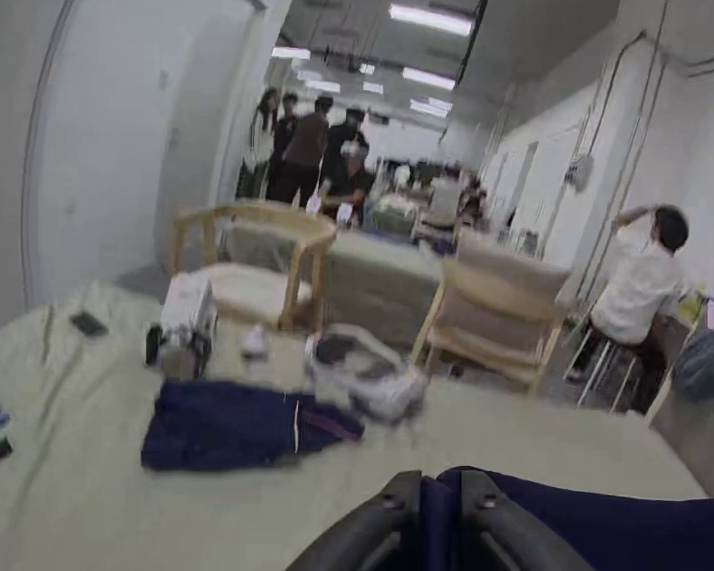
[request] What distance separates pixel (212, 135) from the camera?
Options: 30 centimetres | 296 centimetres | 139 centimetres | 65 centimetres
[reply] 296 centimetres
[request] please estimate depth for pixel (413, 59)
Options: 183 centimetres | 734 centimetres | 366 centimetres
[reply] 734 centimetres
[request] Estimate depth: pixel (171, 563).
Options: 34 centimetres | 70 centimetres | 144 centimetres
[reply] 34 centimetres
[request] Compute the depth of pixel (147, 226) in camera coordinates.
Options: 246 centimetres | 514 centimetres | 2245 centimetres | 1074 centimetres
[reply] 246 centimetres
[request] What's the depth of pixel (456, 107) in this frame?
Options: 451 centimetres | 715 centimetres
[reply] 715 centimetres
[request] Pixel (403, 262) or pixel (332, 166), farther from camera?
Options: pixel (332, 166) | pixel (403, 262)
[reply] pixel (332, 166)
